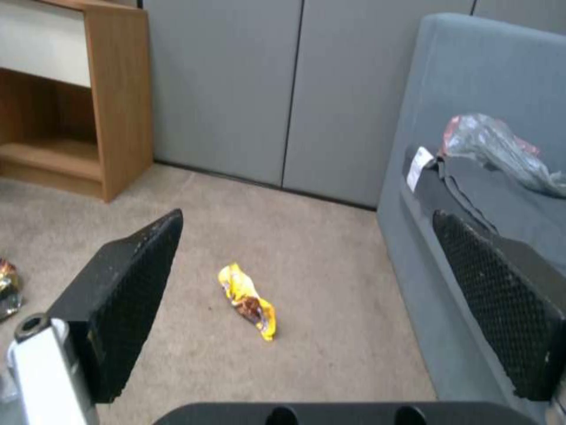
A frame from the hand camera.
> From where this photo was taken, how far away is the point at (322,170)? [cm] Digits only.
126.4
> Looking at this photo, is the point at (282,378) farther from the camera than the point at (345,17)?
No.
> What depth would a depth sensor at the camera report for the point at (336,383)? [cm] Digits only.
60.6
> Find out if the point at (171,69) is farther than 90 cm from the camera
Yes.
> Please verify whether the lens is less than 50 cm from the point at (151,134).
No.
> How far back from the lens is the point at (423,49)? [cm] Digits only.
93.6
